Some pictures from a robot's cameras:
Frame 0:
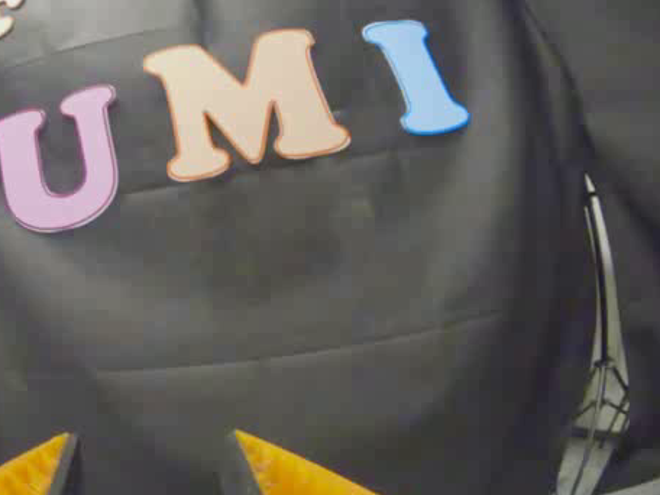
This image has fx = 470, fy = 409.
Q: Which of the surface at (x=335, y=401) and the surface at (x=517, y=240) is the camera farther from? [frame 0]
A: the surface at (x=517, y=240)
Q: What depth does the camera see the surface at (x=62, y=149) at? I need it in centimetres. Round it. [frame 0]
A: 76 cm
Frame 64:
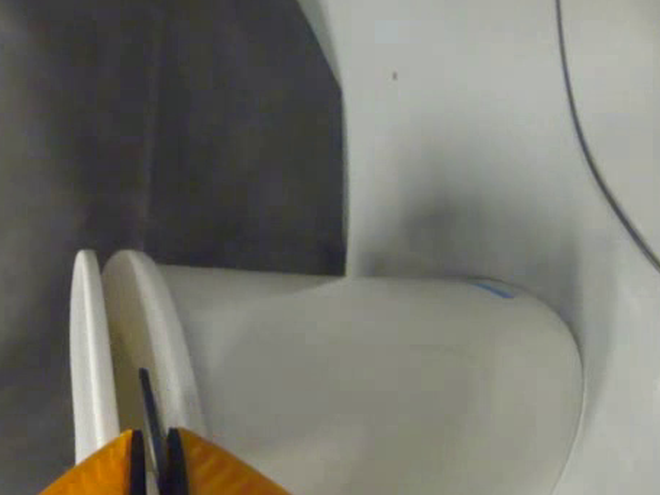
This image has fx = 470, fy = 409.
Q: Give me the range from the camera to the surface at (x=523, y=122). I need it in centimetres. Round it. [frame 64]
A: 36 cm
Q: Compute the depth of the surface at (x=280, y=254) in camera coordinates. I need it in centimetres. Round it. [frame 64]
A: 58 cm
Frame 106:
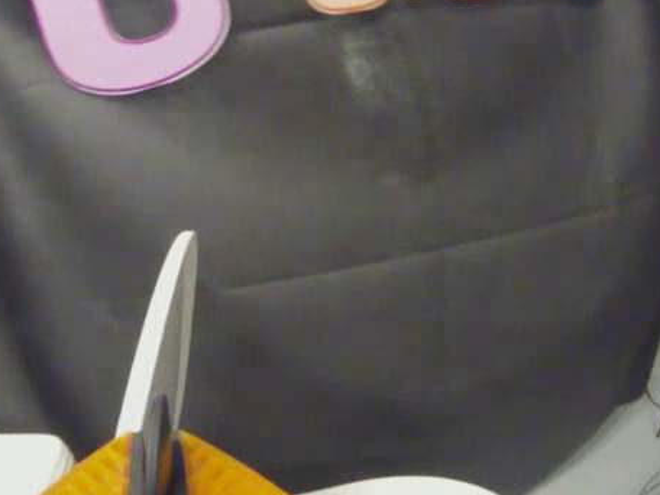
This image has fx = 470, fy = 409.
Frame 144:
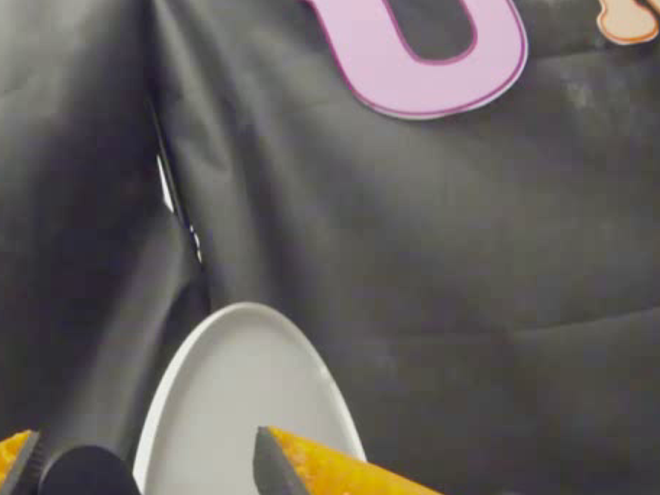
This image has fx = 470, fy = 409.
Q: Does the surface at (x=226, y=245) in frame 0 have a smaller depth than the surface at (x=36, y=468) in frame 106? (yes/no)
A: no
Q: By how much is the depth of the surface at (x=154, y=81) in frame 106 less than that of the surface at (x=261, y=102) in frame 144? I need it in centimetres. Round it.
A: 10 cm
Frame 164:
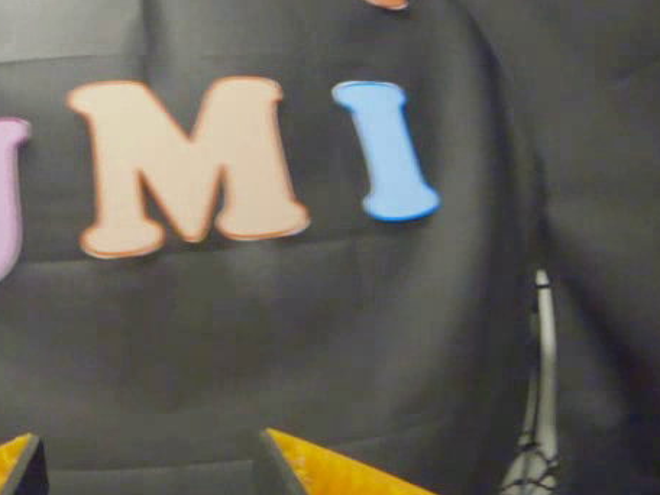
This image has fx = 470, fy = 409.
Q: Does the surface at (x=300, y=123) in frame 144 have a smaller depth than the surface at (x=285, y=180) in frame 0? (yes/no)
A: yes
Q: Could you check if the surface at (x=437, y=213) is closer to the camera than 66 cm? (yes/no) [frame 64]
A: yes
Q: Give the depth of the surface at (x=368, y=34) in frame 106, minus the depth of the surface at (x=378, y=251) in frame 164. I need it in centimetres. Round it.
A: -24 cm
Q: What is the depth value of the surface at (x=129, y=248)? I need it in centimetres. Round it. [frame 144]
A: 53 cm
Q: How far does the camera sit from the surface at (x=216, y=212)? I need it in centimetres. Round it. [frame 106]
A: 54 cm
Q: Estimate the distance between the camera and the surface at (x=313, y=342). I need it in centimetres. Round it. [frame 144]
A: 59 cm
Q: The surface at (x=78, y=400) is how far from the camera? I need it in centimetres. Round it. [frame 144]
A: 43 cm
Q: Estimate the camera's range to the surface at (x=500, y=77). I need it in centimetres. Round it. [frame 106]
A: 60 cm
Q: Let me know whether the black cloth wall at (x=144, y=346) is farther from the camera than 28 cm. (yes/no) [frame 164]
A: yes
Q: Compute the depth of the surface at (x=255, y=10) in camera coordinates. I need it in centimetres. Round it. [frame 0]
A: 89 cm
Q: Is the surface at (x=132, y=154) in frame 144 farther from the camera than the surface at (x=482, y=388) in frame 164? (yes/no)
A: no
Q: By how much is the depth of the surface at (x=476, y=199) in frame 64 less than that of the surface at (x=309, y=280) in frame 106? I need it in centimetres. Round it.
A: 15 cm
